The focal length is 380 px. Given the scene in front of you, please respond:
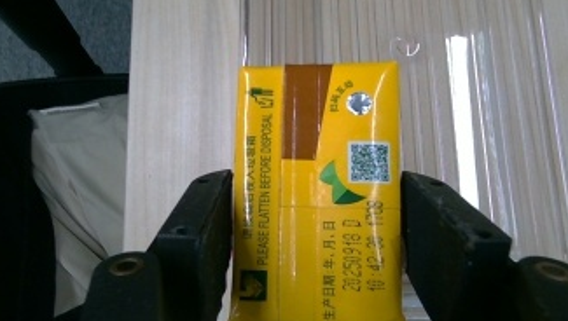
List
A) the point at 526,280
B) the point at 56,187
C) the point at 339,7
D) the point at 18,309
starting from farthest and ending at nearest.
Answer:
1. the point at 56,187
2. the point at 18,309
3. the point at 339,7
4. the point at 526,280

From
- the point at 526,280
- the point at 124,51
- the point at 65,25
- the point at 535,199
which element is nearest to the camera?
the point at 526,280

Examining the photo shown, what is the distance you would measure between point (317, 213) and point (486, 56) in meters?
0.19

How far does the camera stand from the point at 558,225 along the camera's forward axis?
0.19 meters

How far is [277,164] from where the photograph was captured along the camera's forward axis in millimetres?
75

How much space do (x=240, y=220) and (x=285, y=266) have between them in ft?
0.04

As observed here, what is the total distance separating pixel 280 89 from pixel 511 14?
20.1 cm

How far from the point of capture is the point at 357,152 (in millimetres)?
74

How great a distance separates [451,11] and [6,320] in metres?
0.34

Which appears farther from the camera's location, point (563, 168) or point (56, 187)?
point (56, 187)

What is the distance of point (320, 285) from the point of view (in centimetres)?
7.2

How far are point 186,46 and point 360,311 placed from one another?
0.20 m

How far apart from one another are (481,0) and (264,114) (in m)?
0.20

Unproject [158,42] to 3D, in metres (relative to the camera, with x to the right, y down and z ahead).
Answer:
(-0.075, -0.070, 0.226)

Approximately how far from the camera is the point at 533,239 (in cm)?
19.1

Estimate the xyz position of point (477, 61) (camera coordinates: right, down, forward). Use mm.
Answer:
(107, -55, 213)

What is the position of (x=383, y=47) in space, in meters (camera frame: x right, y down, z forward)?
(0.056, -0.064, 0.218)

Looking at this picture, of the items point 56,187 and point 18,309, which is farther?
point 56,187

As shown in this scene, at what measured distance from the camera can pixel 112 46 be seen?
0.93m

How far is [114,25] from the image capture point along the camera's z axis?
945 millimetres

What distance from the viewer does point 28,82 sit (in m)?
0.43

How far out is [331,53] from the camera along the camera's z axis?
0.22 m

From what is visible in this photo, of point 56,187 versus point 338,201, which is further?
point 56,187
